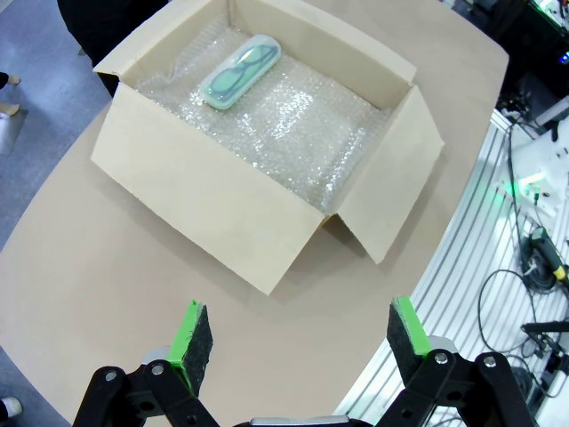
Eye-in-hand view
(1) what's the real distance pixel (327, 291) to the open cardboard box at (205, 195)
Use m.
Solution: 0.216
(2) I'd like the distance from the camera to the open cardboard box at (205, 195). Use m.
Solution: 0.395
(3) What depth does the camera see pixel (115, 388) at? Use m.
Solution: 0.085
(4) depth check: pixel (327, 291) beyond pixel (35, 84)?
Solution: No.
